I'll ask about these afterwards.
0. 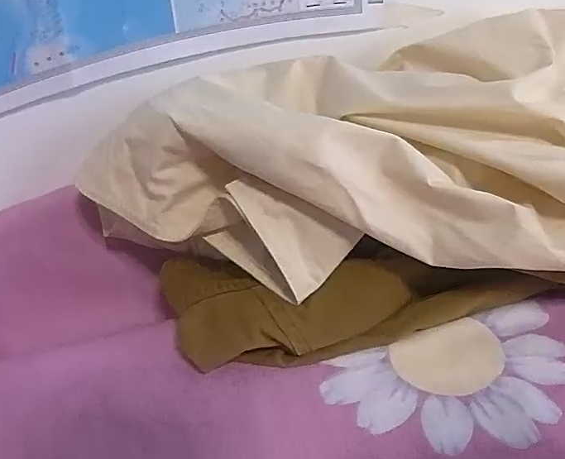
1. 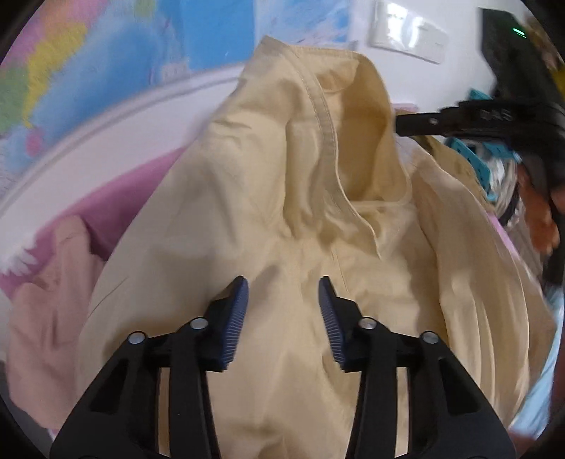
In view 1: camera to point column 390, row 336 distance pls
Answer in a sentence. Point column 390, row 336 sits 0.062 m from the camera.
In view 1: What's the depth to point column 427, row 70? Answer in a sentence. Along the camera's viewing axis, point column 427, row 70 is 0.275 m out.
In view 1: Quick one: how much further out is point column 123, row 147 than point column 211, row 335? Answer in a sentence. Depth-wise, point column 123, row 147 exceeds point column 211, row 335 by 0.102 m.
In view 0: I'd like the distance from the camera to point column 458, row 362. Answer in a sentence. Seen from the camera, point column 458, row 362 lies at a depth of 0.244 m.
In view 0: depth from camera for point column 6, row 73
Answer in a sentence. The camera sees point column 6, row 73 at a depth of 0.297 m.
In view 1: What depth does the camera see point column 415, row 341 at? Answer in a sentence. The range from the camera to point column 415, row 341 is 0.061 m.
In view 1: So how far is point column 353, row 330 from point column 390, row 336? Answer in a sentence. Between point column 353, row 330 and point column 390, row 336, the distance is 0.014 m.
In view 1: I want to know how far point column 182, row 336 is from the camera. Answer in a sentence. The depth at point column 182, row 336 is 0.063 m.
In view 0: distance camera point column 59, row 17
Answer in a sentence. Seen from the camera, point column 59, row 17 lies at a depth of 0.292 m.
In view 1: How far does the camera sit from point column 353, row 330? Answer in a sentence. Relative to the camera, point column 353, row 330 sits at a depth of 0.070 m.
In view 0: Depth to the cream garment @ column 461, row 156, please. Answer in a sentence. The estimated depth of the cream garment @ column 461, row 156 from the camera is 0.242 m.
